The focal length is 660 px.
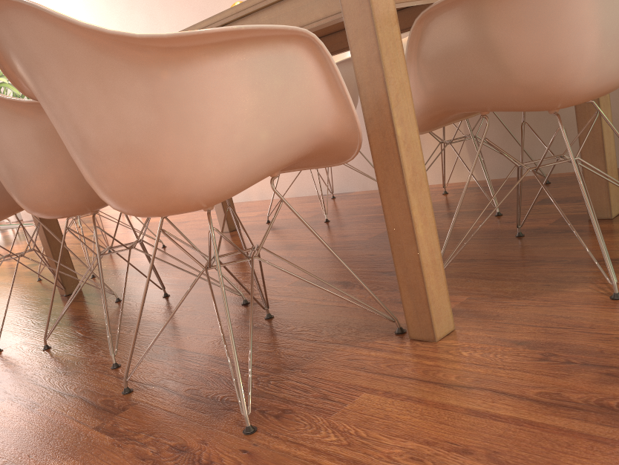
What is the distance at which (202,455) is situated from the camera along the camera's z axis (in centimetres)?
117

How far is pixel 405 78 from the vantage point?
1.37 meters

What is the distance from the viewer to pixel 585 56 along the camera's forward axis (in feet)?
4.70

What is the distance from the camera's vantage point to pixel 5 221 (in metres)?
8.24

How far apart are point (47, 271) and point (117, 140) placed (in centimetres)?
277

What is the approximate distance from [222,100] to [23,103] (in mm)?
727

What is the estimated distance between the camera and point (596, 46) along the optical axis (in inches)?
56.3

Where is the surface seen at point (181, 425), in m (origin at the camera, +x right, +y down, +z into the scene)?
(-0.27, 0.40, 1.32)

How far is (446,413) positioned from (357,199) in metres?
2.50

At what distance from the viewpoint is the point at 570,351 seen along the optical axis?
125cm

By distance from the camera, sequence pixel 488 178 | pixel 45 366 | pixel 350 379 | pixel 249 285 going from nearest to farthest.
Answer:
1. pixel 350 379
2. pixel 45 366
3. pixel 249 285
4. pixel 488 178

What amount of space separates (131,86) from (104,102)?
0.07 m

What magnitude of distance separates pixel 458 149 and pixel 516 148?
0.31 m

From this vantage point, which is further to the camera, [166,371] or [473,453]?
[166,371]

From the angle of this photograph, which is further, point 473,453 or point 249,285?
point 249,285

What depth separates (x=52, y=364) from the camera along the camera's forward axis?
194cm

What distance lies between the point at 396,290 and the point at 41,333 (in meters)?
1.33

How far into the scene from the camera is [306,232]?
300cm

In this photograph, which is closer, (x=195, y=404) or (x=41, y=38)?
(x=41, y=38)

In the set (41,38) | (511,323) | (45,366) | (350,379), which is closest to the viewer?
(41,38)

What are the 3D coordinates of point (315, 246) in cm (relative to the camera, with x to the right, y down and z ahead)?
(3, 6, 267)

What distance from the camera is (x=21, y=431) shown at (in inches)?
58.5

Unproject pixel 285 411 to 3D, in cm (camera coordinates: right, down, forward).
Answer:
(-5, 36, 127)
